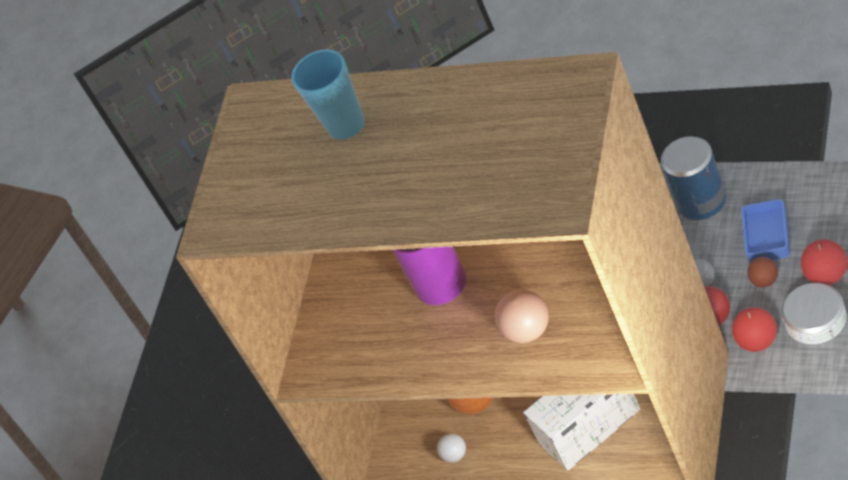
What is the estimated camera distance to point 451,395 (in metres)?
2.723

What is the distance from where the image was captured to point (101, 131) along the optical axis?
5101 millimetres

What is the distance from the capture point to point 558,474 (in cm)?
297.6

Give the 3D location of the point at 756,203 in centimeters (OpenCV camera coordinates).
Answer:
(47.9, -5.3, 314.1)

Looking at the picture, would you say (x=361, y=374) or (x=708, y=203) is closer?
(x=361, y=374)

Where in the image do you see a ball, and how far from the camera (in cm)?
(521, 316), 268.8 cm

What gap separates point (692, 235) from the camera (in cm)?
316.8

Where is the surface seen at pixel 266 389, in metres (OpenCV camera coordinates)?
(-0.202, 0.191, 2.790)

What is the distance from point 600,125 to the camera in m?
2.498

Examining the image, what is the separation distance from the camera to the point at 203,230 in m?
2.597

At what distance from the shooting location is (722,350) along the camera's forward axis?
117.47 inches

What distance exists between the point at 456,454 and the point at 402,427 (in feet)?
0.403

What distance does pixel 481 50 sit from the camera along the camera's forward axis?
4.866m

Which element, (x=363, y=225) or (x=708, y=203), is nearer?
(x=363, y=225)

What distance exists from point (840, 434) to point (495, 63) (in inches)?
63.31

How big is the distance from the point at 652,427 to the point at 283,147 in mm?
692

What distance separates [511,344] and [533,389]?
0.080 metres

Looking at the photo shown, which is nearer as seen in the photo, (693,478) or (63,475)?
(693,478)
